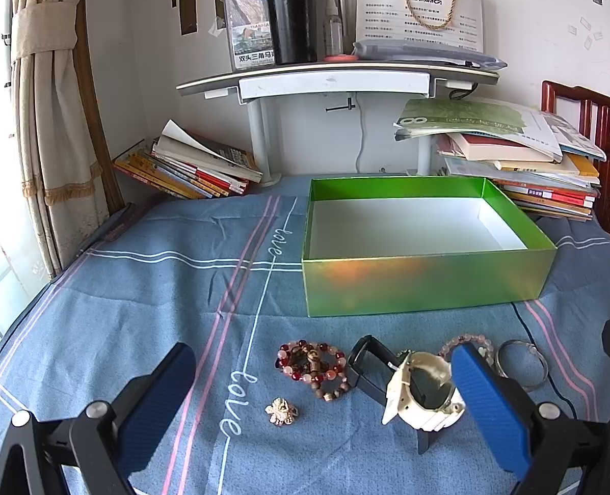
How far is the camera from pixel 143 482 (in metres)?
0.170

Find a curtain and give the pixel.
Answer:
(51, 101)

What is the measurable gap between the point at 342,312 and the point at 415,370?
10.7 cm

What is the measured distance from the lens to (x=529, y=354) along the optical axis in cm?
23.6

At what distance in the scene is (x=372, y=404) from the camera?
8.99 inches

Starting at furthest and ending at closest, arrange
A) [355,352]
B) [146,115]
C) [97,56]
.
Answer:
[146,115] > [97,56] > [355,352]

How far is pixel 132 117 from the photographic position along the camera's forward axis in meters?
0.615

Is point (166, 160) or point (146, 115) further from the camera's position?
point (146, 115)

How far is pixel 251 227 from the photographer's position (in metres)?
0.496

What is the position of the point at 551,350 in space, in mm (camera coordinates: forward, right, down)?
(231, 248, 103)

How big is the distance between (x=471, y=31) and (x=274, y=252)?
1.739 ft

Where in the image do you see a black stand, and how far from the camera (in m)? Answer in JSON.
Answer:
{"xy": [424, 390], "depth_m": 0.212}

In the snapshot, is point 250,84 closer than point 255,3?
Yes

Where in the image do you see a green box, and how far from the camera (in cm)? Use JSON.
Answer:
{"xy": [424, 279], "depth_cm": 28.2}

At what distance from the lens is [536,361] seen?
22.7 centimetres

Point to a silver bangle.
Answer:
(523, 365)

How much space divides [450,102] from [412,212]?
0.234 meters

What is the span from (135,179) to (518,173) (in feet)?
2.418

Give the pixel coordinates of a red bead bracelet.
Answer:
[315, 367]

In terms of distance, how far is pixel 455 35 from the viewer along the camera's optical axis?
0.417 meters

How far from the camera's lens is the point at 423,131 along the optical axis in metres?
0.405

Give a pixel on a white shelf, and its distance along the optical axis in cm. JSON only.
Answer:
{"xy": [337, 80], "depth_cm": 34.9}

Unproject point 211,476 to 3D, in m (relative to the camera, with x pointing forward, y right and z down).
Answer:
(0.182, -0.073, 0.171)
